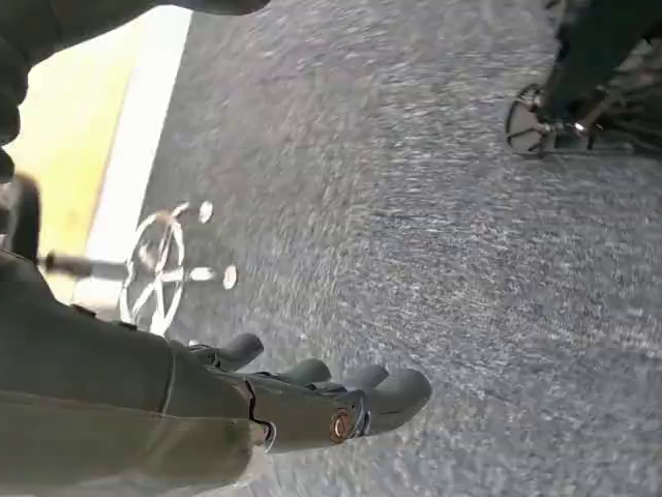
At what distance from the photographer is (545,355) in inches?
21.48

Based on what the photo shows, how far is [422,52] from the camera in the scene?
0.752 meters

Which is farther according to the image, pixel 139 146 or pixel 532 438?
pixel 139 146

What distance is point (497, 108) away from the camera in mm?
647

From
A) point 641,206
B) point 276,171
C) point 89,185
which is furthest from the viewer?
point 89,185

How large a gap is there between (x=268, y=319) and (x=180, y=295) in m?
0.333

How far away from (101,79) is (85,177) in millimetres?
303

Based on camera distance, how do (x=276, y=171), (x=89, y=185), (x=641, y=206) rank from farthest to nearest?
(x=89, y=185) > (x=276, y=171) > (x=641, y=206)

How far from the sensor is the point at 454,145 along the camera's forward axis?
681 millimetres

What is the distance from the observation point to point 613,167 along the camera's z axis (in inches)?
20.95

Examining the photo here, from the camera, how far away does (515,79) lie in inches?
25.07

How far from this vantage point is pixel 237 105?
43.34 inches

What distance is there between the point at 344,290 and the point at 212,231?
0.441m

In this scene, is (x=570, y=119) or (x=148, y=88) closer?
(x=570, y=119)

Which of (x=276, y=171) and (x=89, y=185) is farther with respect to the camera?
(x=89, y=185)

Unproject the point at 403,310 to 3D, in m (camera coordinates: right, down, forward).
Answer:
(0.111, 0.094, 0.690)

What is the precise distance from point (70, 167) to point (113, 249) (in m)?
0.272

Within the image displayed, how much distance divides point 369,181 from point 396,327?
0.255 m

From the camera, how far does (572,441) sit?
0.511 metres

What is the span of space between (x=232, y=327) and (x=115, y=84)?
3.002 ft

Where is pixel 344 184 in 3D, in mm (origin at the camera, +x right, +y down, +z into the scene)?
(24, -115, 817)

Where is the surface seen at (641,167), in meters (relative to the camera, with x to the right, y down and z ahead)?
(0.349, -0.091, 0.514)

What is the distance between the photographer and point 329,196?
0.838 m
